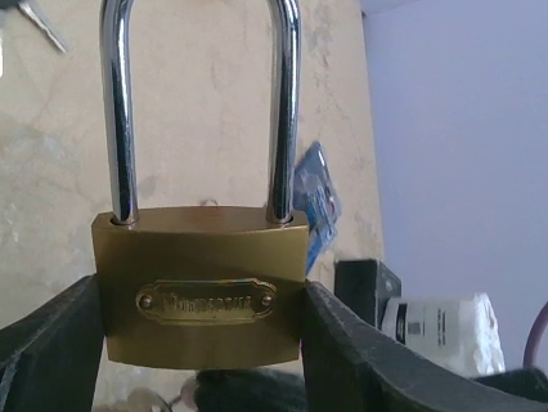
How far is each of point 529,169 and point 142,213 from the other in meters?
0.764

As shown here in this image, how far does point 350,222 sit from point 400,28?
0.397 meters

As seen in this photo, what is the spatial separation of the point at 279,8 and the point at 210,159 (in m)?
0.313

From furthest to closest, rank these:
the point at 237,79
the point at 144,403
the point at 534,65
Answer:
the point at 534,65 → the point at 237,79 → the point at 144,403

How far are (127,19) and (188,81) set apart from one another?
30.2cm

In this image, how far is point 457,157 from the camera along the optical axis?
2.708 feet

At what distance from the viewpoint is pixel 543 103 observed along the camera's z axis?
0.774 m

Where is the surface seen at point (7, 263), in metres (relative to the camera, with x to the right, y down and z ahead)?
(-0.138, 0.030, 0.247)

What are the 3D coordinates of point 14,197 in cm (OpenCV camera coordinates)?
(-13.8, -0.5, 25.5)

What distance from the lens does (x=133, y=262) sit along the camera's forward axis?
0.126 meters

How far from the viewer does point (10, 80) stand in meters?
0.260

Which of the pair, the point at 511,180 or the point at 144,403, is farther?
the point at 511,180

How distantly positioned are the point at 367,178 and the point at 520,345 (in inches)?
13.01

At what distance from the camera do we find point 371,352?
9.3 centimetres

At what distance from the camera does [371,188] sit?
31.18 inches

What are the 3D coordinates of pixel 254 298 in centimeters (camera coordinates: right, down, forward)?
(-0.5, 2.4, 13.1)

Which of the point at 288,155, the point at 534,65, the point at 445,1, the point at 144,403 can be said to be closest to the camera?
the point at 288,155

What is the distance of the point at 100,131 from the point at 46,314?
0.229 metres

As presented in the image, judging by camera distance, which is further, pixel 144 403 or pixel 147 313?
pixel 144 403

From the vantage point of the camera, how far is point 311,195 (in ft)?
1.766

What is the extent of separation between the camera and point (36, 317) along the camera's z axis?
10.5cm

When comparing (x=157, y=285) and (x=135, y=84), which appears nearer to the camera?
(x=157, y=285)

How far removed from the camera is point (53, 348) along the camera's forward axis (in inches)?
3.72
